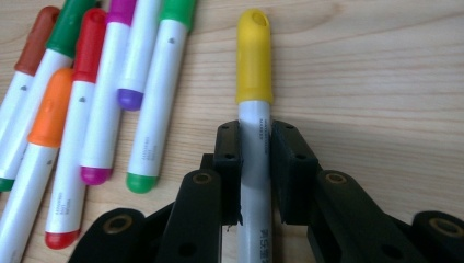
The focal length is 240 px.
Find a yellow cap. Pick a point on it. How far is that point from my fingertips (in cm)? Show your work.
Where the fingertips would meet: pixel (250, 145), depth ~ 11.2 cm
Yellow cap: pixel (253, 27), depth ~ 9.5 cm
Forward = object depth - fingertip depth = 9.5 - 11.2 = -1.7 cm
Right of the fingertips ~ 0.0 cm
Down from the fingertips ~ -4.8 cm
Distance = sqrt(forward**2 + right**2 + down**2) = sqrt((-1.7)**2 + 0.0**2 + (-4.8)**2) = 5.1 cm
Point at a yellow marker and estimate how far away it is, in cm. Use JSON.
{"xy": [253, 98], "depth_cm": 9.2}
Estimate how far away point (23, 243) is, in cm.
13.7
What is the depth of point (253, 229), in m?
0.085
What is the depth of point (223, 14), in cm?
13.2
